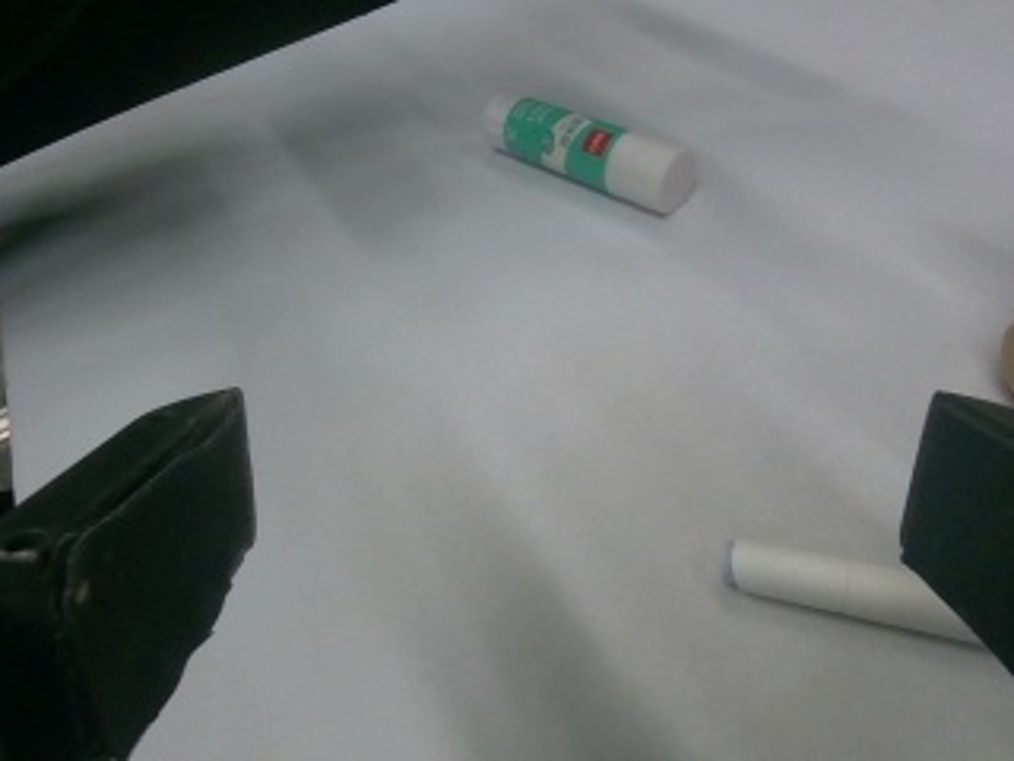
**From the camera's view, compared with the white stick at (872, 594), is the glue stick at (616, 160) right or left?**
left

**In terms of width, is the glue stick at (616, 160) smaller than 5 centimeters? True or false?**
True

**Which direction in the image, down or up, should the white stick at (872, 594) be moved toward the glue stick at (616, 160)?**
up

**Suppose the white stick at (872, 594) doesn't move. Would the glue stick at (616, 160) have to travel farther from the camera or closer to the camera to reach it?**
closer

